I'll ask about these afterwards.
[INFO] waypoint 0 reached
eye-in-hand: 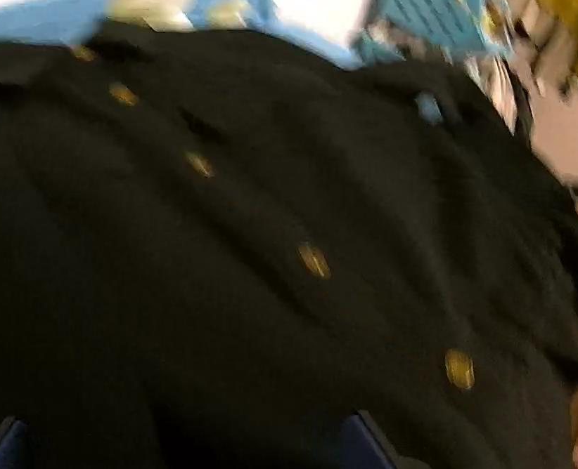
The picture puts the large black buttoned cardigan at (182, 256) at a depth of nineteen centimetres.
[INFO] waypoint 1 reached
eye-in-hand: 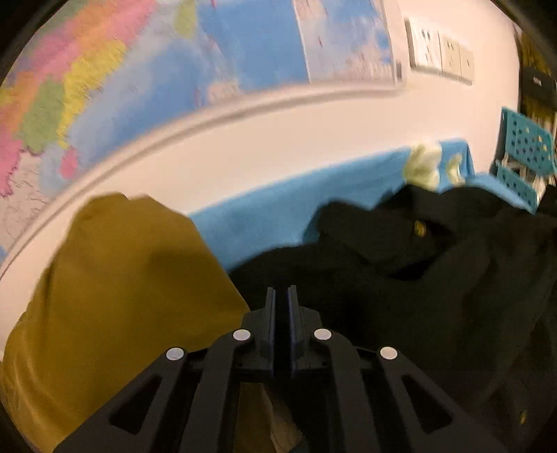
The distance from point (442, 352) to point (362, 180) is twenty-four centimetres.
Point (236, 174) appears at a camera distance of twenty-four centimetres.
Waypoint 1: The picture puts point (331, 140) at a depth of twenty-five centimetres.
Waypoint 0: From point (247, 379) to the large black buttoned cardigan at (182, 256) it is seven centimetres.
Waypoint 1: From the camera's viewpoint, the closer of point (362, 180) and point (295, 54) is point (295, 54).
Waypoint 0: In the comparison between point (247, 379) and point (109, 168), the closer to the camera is point (247, 379).
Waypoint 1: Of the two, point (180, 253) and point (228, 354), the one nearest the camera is point (228, 354).
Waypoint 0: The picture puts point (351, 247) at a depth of twenty-two centimetres.
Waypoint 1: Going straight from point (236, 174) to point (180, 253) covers thirteen centimetres.
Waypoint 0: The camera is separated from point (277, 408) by fifteen centimetres.
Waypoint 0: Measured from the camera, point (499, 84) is ninety-seven centimetres away.
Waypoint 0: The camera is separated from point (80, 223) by nineteen centimetres.
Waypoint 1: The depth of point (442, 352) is eleven centimetres.
